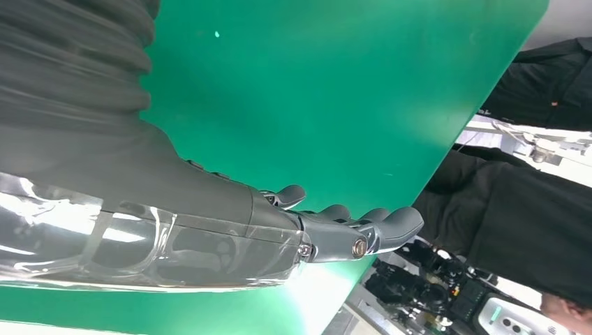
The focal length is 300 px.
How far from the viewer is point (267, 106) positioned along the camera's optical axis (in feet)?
1.096

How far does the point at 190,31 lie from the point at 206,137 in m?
0.097

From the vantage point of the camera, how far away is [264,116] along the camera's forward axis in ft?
1.104

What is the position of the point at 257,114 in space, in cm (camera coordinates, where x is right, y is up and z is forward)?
(-4.1, 6.3, 32.9)

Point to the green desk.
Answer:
(336, 91)

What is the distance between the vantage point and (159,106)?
0.259 m

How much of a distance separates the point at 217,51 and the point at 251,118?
0.079 meters

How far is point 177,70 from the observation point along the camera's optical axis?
25.6cm

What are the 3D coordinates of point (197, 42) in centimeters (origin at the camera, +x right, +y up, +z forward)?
(-8.4, 11.1, 25.7)

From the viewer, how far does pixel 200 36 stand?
0.843 feet

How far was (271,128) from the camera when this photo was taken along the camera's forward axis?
34.9 centimetres

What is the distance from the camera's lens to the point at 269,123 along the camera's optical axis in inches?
13.57

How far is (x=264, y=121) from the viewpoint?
0.339m
